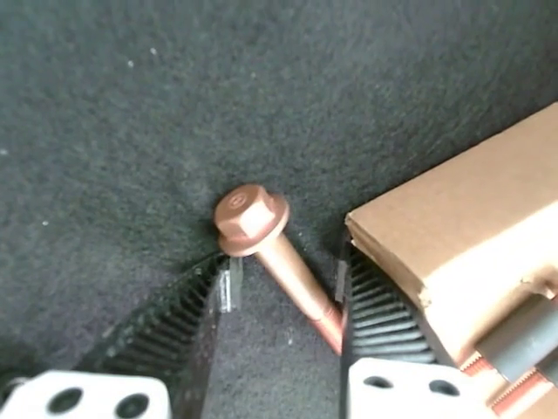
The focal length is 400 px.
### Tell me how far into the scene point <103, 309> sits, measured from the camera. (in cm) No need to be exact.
roughly 13 cm

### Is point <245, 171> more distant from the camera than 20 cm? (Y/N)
N

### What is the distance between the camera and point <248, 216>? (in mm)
roughly 112 mm

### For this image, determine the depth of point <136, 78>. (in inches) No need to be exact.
roughly 4 in

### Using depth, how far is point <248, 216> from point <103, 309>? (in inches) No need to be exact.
roughly 2 in

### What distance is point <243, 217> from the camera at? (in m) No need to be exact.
roughly 0.11 m

